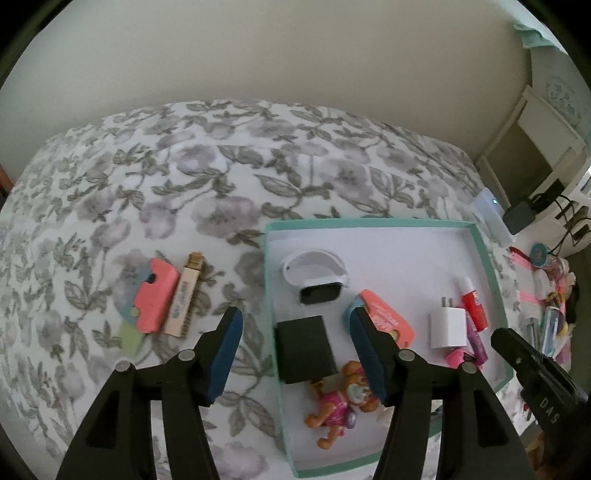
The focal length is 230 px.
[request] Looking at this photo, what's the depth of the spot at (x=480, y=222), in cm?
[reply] Its depth is about 29.8 cm.
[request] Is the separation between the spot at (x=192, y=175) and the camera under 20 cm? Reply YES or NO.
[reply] NO
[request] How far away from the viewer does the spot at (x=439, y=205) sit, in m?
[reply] 0.289 m, roughly.
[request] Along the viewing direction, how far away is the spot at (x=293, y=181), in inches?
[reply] It's roughly 10.8 in from the lens.
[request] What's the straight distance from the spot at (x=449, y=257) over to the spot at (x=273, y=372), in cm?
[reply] About 25.5 cm.
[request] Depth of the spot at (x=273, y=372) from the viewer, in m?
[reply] About 0.180 m from the camera.
